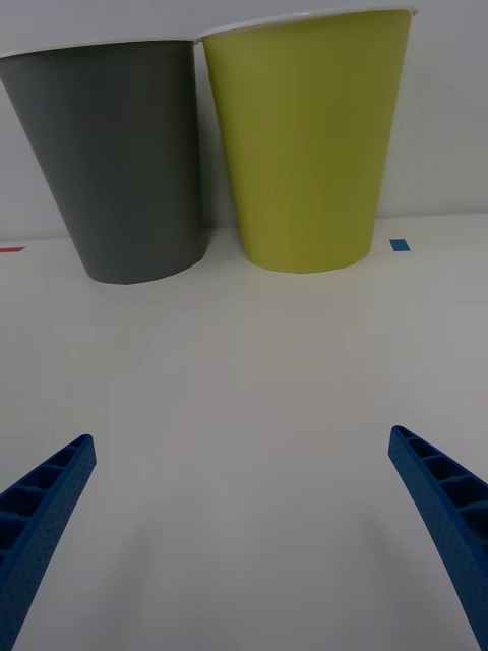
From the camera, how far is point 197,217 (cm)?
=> Somewhere near 48.2 cm.
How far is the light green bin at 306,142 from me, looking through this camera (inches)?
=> Close to 14.3 in.
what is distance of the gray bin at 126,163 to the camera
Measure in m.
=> Roughly 0.386 m.
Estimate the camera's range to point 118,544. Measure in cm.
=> About 20.3 cm.
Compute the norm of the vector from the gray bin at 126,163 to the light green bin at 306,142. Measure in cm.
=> Straight line: 17.3 cm.
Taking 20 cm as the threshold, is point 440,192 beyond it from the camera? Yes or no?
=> yes
